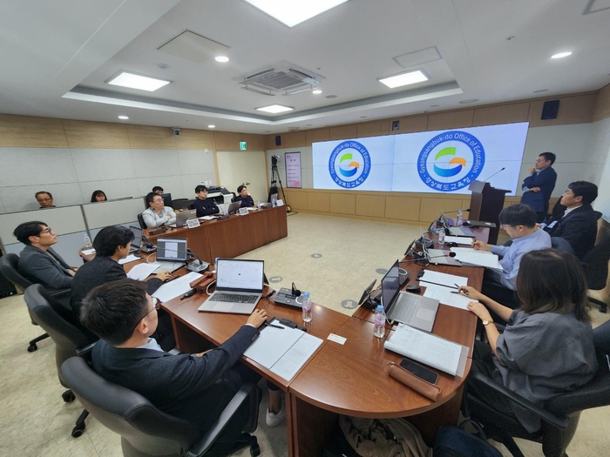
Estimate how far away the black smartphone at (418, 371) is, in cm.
110.1
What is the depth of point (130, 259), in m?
2.656
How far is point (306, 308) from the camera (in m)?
1.491
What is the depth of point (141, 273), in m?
2.338
